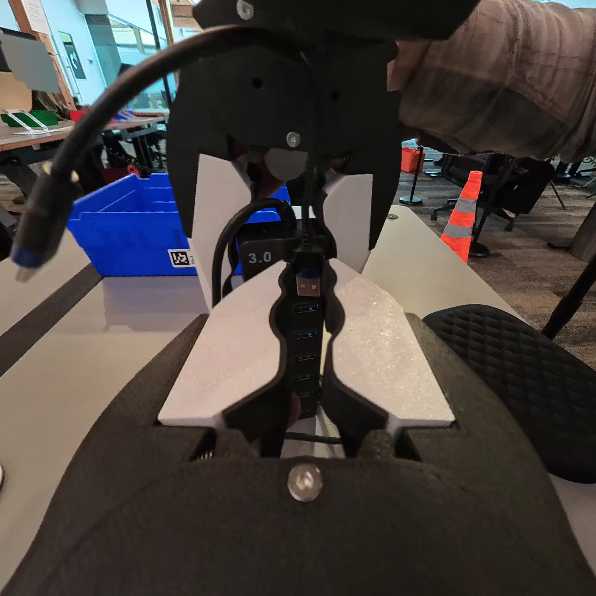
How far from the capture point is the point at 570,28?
0.184m

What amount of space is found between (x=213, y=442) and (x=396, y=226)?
0.591 m

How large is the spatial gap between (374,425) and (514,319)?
1.115 feet

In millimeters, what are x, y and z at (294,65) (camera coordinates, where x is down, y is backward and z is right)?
(-87, -102, -1)

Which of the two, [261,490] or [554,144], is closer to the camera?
[261,490]

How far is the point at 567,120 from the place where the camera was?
20.9cm

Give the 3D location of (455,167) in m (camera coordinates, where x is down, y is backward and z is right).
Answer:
(-1.180, -2.441, 1.426)

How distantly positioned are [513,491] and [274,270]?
94 mm

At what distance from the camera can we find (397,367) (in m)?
0.075

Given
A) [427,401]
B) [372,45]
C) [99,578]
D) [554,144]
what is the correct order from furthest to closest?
[554,144] > [372,45] > [427,401] > [99,578]

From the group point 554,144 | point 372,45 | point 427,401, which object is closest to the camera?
point 427,401

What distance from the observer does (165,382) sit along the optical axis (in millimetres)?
73

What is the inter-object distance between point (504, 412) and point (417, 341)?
0.026 m

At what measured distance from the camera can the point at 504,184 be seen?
7.152 ft

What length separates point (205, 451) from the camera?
0.063 meters

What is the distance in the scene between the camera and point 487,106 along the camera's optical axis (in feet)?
0.640

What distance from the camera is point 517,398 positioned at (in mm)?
236

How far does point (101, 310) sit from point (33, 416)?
14.4 cm

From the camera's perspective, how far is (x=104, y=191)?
443 mm

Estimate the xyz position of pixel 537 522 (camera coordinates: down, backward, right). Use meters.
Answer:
(0.038, -0.048, 0.040)

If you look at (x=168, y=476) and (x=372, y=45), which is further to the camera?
(x=372, y=45)

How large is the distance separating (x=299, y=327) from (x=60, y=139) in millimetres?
2756
